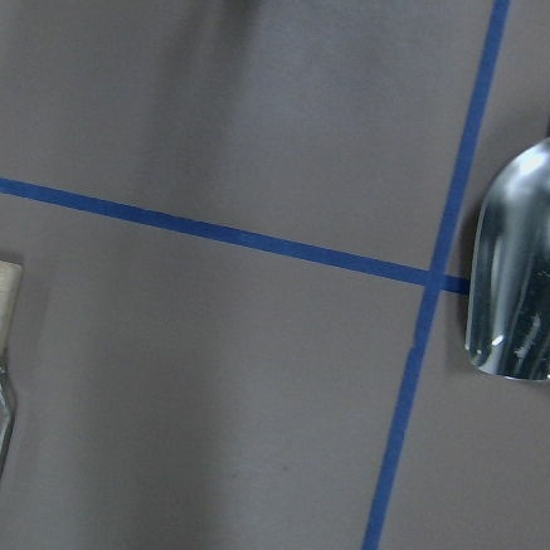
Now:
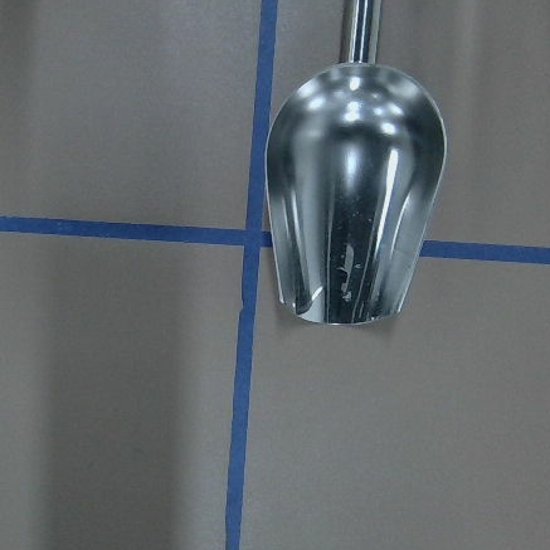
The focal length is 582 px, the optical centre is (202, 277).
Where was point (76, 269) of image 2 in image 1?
[253, 282]
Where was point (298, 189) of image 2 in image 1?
[503, 243]
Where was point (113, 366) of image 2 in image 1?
[275, 382]
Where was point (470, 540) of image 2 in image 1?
out of view
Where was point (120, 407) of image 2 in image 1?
[275, 423]
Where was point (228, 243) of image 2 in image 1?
[409, 281]
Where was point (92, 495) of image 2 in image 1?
[234, 504]
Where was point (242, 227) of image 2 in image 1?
[425, 267]
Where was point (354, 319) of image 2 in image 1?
[530, 375]
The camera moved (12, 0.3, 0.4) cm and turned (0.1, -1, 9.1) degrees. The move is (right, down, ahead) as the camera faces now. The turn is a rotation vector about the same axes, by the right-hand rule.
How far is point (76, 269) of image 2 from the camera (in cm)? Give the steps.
Match in image 1: (253, 282)
Lens distortion: small
Corrected for the turn = (253, 282) rotated by (-0.1, 1, -9.1) degrees = (263, 274)
Disparity in x = 263 - 76 = 187 px
Pixels from centre = 263 - 202 = 61 px
Depth = (focal length * move right - pixels from centre * move ahead) / disparity = (582 * 12 - 61 * 0.4) / 187 = (6984 - 24.4) / 187 = 6959.6 / 187 = 37.2 cm
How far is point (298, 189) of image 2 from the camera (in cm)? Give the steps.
Match in image 1: (503, 243)
Lens distortion: small
Corrected for the turn = (503, 243) rotated by (-0.1, 1, -9.1) degrees = (507, 195)
Disparity in x = 507 - 298 = 209 px
Pixels from centre = 507 - 202 = 305 px
Depth = (focal length * move right - pixels from centre * move ahead) / disparity = (582 * 12 - 305 * 0.4) / 209 = (6984 - 122) / 209 = 6862 / 209 = 32.8 cm
